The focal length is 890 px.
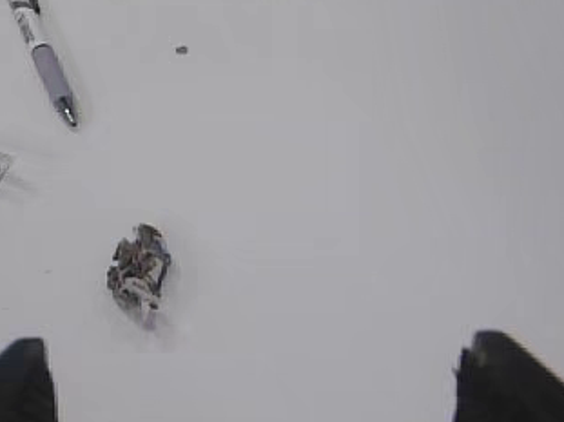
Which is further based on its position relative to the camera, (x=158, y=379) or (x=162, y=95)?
(x=162, y=95)

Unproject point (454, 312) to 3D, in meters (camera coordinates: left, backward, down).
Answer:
(-0.070, -0.369, 0.041)

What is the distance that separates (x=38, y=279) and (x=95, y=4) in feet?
0.573

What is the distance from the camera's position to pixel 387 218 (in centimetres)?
39.7

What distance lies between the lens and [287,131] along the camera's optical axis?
1.403 ft

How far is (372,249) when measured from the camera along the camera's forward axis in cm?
38.8

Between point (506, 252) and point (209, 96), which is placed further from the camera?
point (209, 96)

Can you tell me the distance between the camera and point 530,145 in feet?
1.360

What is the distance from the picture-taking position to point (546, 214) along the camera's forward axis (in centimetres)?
39.3

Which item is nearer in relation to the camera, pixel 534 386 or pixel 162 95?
pixel 534 386

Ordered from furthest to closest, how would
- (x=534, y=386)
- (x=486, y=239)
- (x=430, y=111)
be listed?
(x=430, y=111)
(x=486, y=239)
(x=534, y=386)

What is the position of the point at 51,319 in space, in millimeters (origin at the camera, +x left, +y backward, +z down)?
(98, -377, 46)

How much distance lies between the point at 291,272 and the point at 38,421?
0.278 metres

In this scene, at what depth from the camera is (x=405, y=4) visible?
47.2 cm

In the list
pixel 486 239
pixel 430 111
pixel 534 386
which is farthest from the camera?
pixel 430 111

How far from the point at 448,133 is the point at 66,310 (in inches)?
7.59

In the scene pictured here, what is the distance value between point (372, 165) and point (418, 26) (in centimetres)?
9.4

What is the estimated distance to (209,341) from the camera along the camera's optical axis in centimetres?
36.8

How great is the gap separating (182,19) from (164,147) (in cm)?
8.9

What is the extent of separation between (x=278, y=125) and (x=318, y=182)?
39 mm

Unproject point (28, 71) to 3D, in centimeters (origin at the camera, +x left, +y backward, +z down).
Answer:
(13.3, -46.0, -7.3)

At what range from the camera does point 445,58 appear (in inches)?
17.64

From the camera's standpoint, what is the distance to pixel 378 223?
0.395m
